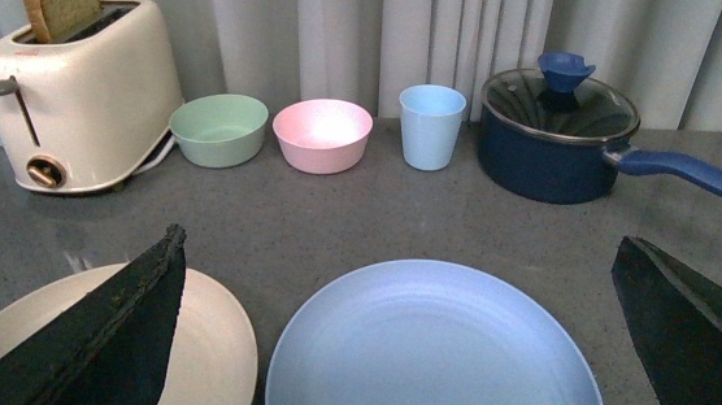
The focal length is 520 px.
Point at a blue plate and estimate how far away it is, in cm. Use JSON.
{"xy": [431, 362], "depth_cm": 37.7}
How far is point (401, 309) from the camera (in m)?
0.415
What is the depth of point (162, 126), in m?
0.612
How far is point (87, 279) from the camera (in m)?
0.417
